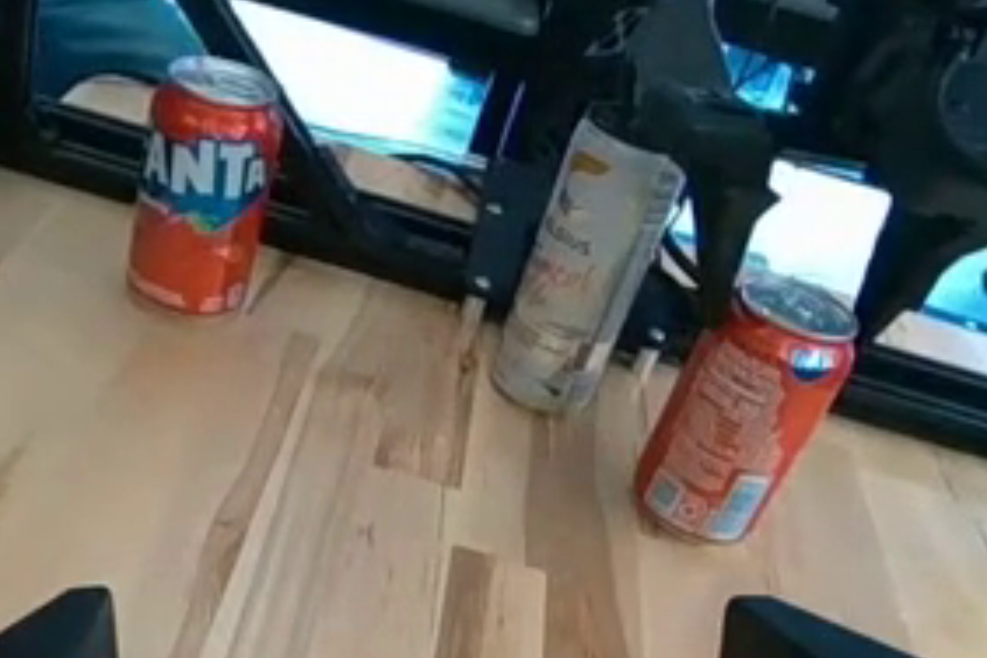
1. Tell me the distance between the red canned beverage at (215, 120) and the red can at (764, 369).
about 276 millimetres
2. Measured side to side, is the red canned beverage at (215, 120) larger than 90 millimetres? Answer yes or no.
no
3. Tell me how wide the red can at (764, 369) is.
about 62 millimetres
